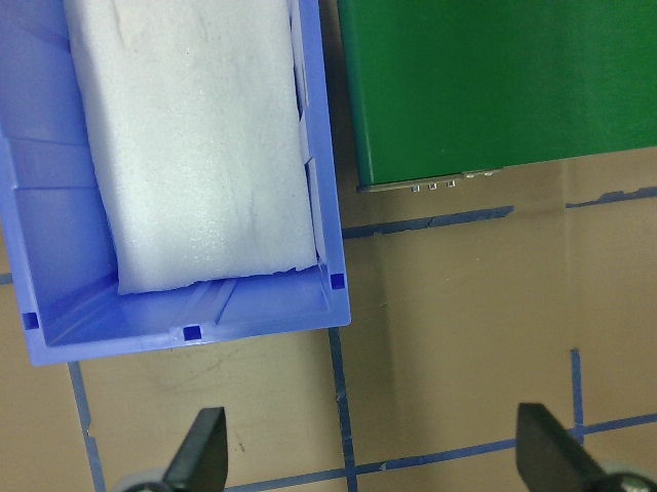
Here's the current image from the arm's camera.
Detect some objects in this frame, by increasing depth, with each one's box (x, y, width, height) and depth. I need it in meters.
1. blue plastic bin: [0, 0, 350, 365]; 0.322 m
2. green board: [339, 0, 318, 190]; 0.357 m
3. white foam sheet: [65, 0, 251, 293]; 0.380 m

